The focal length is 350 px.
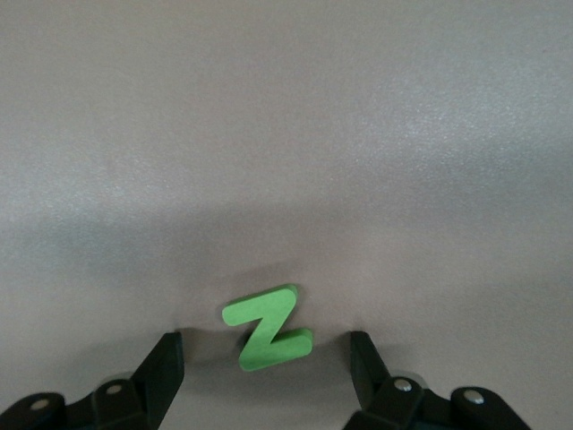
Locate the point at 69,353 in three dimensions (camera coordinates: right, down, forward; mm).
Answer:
(-102, 63, 159)

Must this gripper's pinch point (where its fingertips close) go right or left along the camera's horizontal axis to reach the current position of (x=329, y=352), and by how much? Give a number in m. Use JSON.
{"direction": "right", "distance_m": 0.029}

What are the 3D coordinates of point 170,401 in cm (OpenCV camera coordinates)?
(-4.7, 7.3, 13.5)

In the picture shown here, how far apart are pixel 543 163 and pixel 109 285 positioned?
191 millimetres

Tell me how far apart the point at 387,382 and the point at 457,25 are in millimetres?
135

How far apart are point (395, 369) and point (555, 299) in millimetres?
72

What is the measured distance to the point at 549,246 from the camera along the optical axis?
0.460ft

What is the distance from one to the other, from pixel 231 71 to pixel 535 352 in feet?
0.568

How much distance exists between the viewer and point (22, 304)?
0.159 metres

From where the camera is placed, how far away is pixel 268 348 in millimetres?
145

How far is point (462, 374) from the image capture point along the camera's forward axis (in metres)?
0.147

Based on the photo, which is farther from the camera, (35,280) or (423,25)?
(35,280)

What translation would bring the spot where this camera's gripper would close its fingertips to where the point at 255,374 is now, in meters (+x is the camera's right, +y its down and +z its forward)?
(-0.004, 0.011, -0.010)

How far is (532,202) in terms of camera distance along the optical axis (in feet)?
0.457

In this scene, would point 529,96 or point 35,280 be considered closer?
point 529,96

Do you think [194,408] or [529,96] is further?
[194,408]

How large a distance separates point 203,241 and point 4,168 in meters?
0.096

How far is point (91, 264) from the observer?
15.4cm

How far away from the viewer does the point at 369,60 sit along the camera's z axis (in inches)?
5.47

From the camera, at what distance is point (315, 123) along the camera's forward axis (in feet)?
0.467

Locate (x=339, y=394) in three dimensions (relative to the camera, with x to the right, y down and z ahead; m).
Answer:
(0.022, 0.078, 0.152)

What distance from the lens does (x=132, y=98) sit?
147mm

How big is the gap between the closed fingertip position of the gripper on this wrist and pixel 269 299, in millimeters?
33

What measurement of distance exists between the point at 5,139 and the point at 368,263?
168 millimetres

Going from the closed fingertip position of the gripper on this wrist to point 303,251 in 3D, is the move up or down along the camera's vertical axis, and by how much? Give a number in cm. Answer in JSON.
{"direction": "up", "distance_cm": 4.5}
